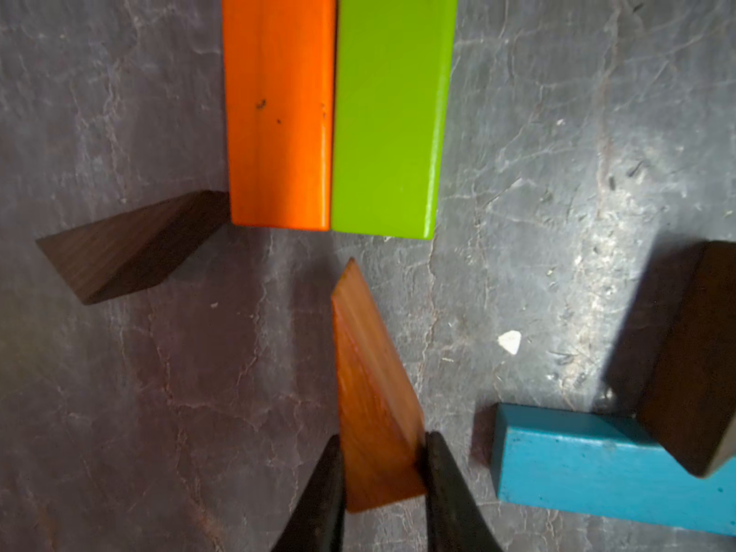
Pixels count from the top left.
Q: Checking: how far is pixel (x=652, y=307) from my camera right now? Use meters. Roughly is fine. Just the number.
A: 0.10
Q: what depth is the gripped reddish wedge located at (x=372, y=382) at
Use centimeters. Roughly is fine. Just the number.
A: 8
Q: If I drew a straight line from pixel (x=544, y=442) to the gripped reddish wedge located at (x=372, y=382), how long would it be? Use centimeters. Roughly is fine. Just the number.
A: 7
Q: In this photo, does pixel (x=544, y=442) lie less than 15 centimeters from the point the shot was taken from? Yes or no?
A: Yes
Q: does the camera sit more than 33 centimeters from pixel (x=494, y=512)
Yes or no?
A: No
